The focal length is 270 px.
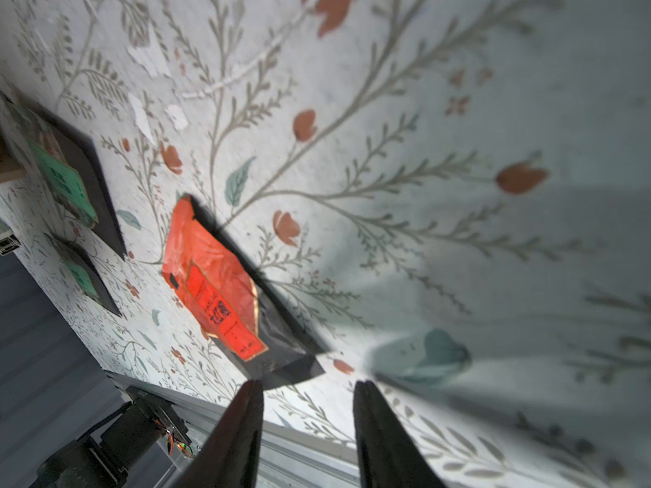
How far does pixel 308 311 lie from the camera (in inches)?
4.14

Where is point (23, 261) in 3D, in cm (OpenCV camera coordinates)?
(-58.2, 3.2, 49.4)

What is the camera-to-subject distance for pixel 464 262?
0.066m

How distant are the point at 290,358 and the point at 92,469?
42.9 cm

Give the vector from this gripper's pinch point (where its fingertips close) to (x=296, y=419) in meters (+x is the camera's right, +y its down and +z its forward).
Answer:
(-0.013, 0.045, 0.062)

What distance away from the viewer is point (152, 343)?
0.253m

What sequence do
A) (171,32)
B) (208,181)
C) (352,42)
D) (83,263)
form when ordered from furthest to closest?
(83,263) > (208,181) > (171,32) > (352,42)

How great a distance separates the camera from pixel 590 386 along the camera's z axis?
0.064 m

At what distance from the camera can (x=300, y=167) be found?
7.6cm

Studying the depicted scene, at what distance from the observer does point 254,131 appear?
0.079m

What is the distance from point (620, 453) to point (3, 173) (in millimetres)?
374

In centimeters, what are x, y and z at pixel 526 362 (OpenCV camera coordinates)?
(4.8, 2.7, 7.0)

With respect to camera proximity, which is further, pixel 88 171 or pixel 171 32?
pixel 88 171

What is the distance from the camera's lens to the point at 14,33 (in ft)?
0.407

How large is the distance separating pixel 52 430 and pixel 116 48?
76.7 cm

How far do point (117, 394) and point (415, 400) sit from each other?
77.8cm

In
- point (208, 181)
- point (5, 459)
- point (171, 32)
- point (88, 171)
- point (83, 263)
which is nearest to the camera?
point (171, 32)

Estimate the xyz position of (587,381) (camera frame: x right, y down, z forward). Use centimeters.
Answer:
(5.8, 2.8, 6.4)

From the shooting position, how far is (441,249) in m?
0.067

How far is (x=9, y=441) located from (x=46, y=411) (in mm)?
58

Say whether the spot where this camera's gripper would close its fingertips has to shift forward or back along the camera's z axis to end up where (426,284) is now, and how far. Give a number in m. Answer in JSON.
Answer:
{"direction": "back", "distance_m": 0.023}

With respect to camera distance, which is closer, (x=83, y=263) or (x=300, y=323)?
(x=300, y=323)

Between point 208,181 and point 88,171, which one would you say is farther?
point 88,171

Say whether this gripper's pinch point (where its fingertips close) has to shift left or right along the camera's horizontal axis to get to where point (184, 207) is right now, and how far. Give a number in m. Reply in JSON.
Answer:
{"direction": "left", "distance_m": 0.055}

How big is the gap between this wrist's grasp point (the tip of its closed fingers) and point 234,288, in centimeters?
5.0

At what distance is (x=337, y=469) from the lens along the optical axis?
16.0 centimetres

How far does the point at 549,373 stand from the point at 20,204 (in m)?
0.458
